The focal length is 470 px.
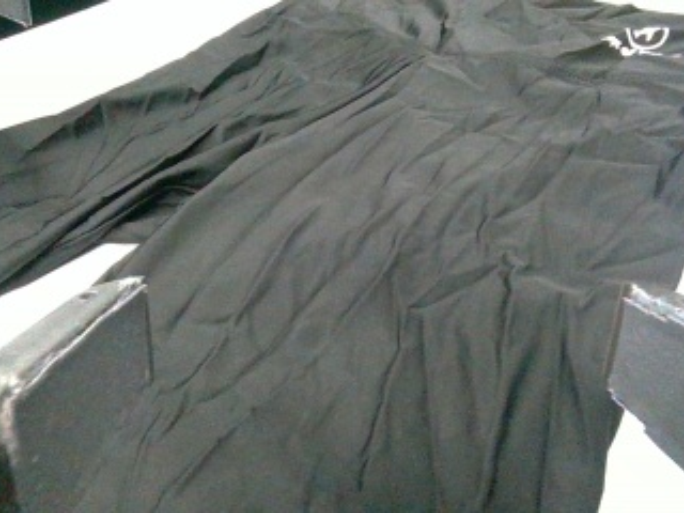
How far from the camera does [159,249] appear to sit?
7.90 inches

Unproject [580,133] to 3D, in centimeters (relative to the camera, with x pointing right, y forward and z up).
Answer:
(12.0, 23.6, 6.2)

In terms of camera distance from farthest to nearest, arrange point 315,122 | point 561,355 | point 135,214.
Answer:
point 315,122 → point 135,214 → point 561,355

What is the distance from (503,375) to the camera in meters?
0.154

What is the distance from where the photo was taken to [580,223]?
0.197 meters

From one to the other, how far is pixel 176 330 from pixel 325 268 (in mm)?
64

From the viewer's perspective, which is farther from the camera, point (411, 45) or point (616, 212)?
point (411, 45)

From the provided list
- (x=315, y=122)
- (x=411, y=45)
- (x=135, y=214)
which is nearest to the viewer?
(x=135, y=214)

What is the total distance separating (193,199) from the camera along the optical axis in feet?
0.703

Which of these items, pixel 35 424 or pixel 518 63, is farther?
pixel 518 63

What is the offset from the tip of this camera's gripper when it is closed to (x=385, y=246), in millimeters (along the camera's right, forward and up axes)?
(12, 84, 11)

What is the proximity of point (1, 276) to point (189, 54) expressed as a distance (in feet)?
0.747

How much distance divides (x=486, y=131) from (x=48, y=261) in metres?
0.232

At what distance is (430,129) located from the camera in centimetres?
25.4

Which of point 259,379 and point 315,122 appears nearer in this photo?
point 259,379

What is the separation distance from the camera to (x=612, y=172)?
0.216 meters

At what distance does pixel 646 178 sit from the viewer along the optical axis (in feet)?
0.688

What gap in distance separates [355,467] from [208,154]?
0.179m

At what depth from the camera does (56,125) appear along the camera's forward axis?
0.295m

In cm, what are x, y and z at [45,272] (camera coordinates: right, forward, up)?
(-14.3, 21.9, -0.8)

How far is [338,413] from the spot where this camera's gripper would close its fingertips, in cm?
6.0

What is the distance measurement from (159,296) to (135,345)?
0.115 metres

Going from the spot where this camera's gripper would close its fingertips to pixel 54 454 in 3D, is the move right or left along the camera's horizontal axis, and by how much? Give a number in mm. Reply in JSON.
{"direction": "left", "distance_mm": 44}

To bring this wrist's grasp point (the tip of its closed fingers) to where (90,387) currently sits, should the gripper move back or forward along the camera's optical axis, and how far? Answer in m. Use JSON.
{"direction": "back", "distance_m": 0.044}

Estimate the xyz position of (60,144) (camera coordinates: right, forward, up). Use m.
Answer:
(-0.180, 0.292, 0.072)

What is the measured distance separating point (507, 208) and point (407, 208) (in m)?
0.044

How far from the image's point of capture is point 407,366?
16.0 cm
